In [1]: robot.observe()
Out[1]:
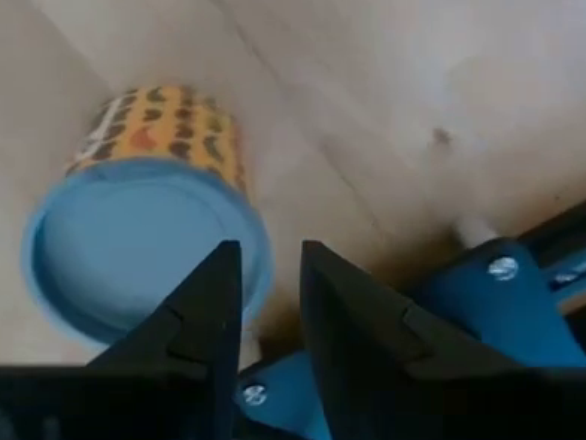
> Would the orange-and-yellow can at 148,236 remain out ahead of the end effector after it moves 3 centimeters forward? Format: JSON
{"answer": false}
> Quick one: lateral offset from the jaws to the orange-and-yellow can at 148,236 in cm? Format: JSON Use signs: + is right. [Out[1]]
{"right_cm": -3.1}
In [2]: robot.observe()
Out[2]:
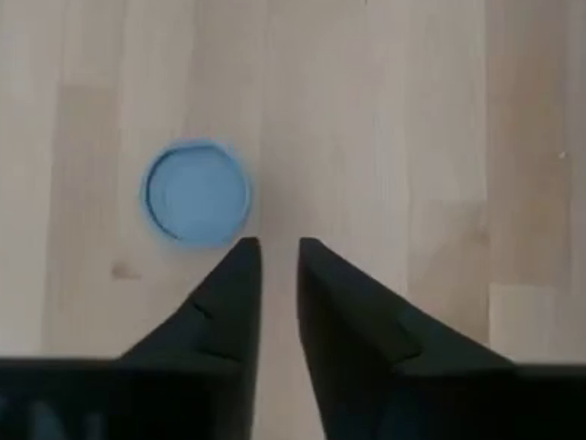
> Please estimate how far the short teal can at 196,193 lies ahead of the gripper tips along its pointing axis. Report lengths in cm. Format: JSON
{"answer_cm": 17.5}
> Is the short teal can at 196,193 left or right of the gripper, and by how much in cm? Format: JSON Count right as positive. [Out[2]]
{"right_cm": -2.9}
